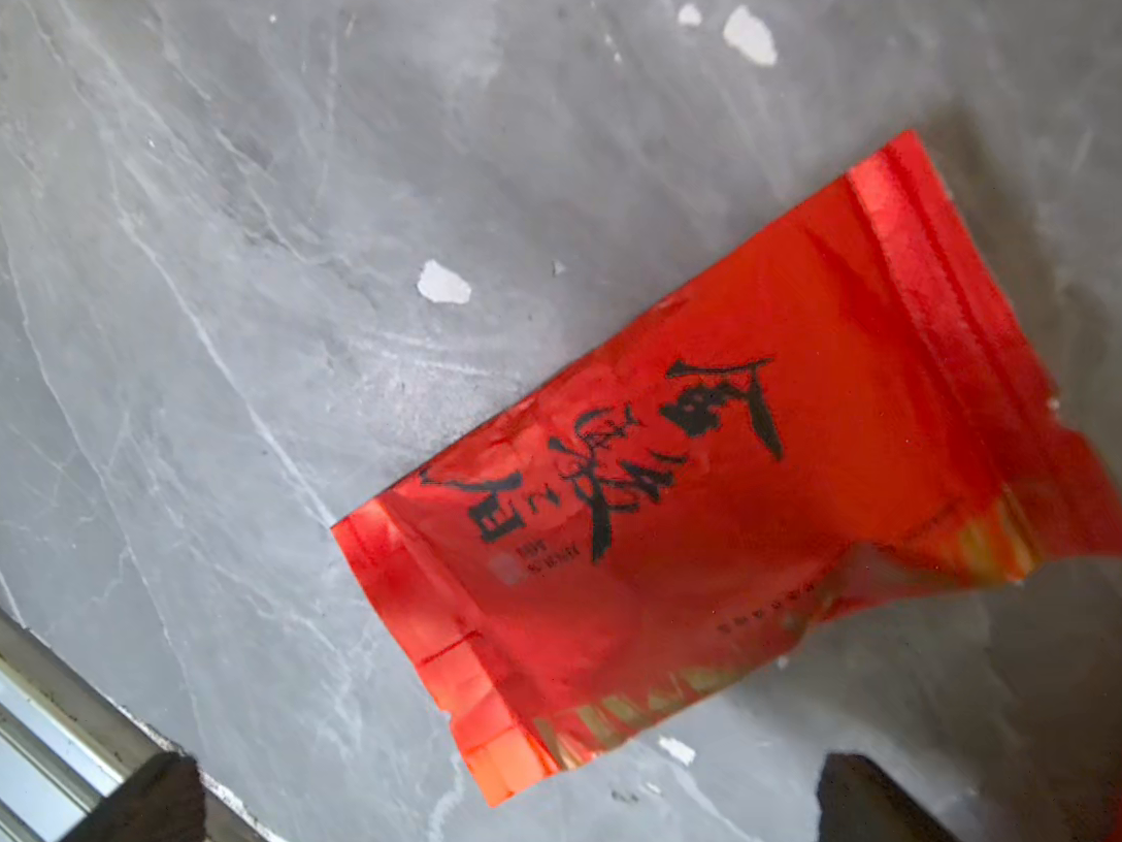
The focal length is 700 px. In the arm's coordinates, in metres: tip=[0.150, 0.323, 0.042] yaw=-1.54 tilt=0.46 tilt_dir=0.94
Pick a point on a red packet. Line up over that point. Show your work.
Red packet: pixel (801, 453)
Where the gripper would land: (562, 670)
Offset right in the image: about 0.035 m
Offset up in the image: about 0.041 m
Image right, in the arm's axes = (cos(yaw), sin(yaw)) = (cos(-1.54), sin(-1.54)) = (0.031, -1.000)
Image up, in the arm's axes = (-sin(yaw), cos(yaw)) = (1.000, 0.031)
Move = offset right * image right + offset up * image up = 0.035 * (0.031, -1.000) + 0.041 * (1.000, 0.031) = (0.042, -0.034) m
New position = tip + move = (0.150, 0.323) + (0.042, -0.034) = (0.192, 0.289) m
Distance to move = sqrt(0.042^2 + (-0.034)^2) = 0.054 m
Lined up before the move (within 0.02 m)? 0.054 >= 0.02, so no
